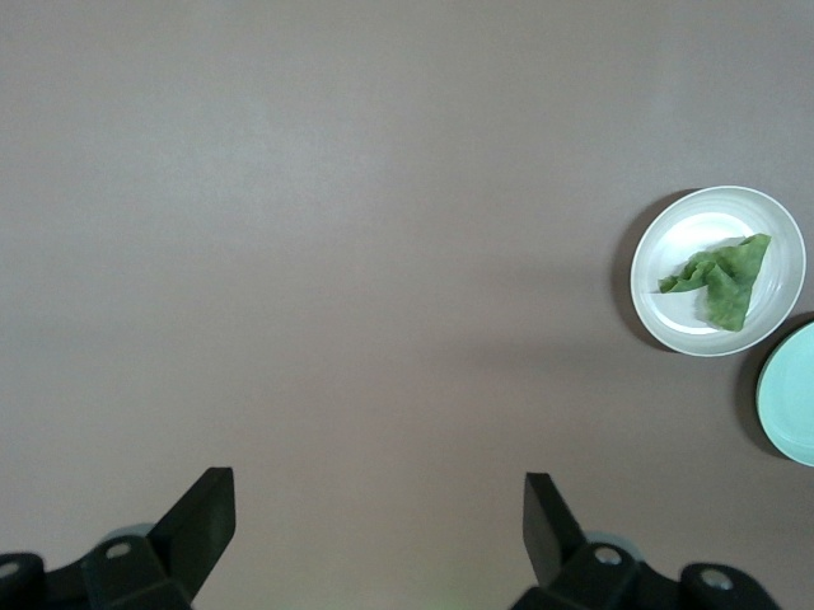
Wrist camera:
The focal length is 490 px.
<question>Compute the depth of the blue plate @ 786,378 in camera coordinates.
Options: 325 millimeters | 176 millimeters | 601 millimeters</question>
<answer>601 millimeters</answer>
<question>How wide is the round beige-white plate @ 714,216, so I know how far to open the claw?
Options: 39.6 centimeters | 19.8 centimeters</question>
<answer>19.8 centimeters</answer>
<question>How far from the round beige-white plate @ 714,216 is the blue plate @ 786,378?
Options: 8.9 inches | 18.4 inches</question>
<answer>8.9 inches</answer>
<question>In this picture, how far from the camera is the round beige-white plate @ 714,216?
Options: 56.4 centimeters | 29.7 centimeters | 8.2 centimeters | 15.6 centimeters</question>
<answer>56.4 centimeters</answer>
